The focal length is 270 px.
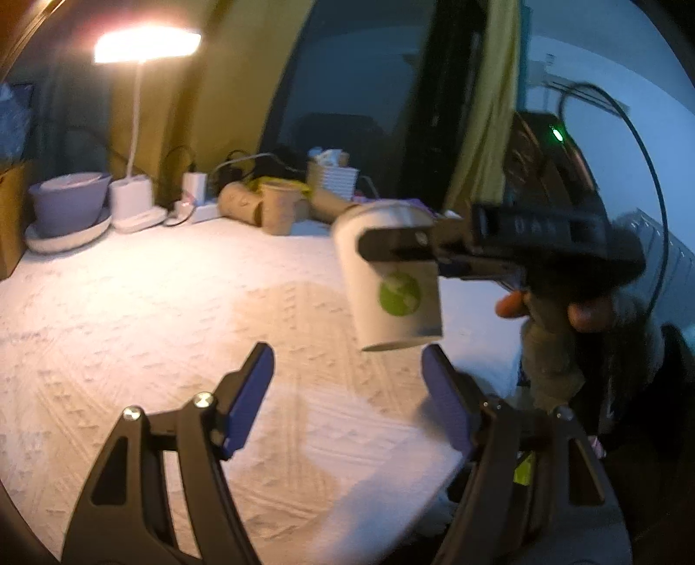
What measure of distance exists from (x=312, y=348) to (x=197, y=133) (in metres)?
0.454

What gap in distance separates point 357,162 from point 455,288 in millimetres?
750

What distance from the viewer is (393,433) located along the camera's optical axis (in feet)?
0.524

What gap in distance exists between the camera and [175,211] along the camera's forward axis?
41.8 centimetres

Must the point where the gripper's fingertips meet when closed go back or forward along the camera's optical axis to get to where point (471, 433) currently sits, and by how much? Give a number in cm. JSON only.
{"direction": "back", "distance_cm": 6.5}

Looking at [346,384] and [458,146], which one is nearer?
[346,384]

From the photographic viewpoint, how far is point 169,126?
345 millimetres

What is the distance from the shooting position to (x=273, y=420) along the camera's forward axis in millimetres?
149

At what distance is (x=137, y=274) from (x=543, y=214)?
354 millimetres

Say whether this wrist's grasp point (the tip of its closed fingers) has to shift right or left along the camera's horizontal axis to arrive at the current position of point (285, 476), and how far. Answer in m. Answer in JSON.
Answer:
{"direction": "left", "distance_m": 0.033}

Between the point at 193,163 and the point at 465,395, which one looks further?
the point at 193,163

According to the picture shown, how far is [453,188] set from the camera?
3.713ft

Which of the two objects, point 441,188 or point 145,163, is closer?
point 145,163

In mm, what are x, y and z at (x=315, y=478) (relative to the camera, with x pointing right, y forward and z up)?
(-17, 119, -109)

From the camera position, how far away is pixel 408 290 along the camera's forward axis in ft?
0.526

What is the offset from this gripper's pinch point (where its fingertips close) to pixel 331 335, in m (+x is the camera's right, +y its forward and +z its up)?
(-0.013, 0.112, -0.014)

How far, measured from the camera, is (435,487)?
4.84 inches

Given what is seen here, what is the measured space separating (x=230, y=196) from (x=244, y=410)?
448 mm

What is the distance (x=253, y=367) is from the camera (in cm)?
9.5

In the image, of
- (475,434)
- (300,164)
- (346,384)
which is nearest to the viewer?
(475,434)

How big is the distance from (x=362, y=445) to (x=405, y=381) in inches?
3.00

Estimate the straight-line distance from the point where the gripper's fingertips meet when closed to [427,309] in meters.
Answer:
0.061

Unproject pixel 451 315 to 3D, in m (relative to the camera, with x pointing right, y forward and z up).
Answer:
(0.139, 0.330, -0.043)

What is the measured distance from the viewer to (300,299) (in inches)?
11.22

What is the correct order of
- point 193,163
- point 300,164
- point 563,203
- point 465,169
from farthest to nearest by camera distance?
point 465,169 → point 300,164 → point 193,163 → point 563,203

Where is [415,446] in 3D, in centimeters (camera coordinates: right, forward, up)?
(4.7, 15.2, -11.0)

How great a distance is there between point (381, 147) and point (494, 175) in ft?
1.879
